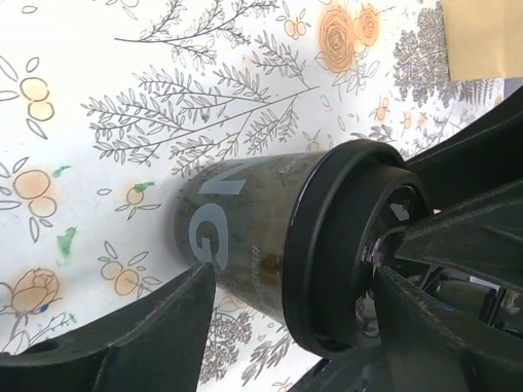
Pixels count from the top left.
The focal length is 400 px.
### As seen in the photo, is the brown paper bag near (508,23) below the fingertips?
no

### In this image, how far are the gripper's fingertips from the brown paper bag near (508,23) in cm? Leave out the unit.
35.7

